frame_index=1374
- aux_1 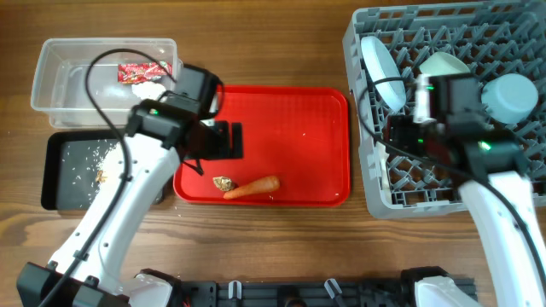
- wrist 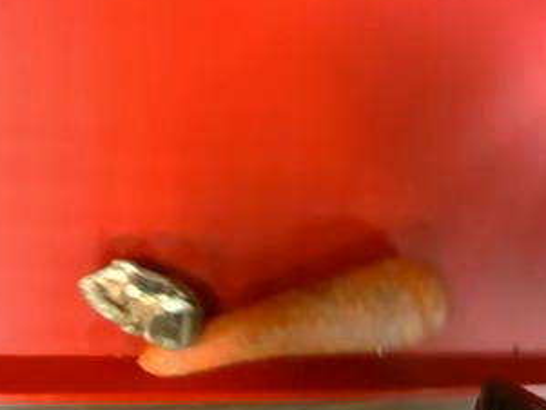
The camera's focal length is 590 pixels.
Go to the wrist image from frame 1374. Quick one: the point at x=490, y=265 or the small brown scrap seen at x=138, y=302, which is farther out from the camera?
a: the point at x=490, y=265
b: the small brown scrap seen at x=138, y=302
a

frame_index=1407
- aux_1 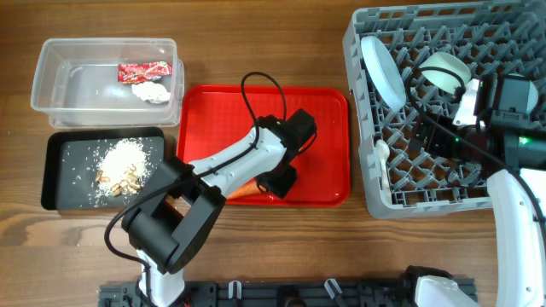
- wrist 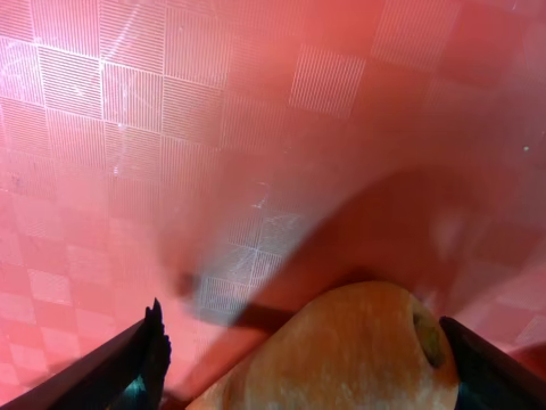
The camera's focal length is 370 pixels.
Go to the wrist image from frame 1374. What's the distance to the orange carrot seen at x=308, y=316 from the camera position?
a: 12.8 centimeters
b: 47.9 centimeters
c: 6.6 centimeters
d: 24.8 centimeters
d

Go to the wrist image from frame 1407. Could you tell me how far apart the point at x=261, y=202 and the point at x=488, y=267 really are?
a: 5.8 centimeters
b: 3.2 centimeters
a

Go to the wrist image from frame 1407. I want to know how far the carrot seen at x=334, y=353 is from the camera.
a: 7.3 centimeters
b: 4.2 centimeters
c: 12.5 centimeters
a

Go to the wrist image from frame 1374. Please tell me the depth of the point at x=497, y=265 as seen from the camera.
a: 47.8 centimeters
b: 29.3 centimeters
b

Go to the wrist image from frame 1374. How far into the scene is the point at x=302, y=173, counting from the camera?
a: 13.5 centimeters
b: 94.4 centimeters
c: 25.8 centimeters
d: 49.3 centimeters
c

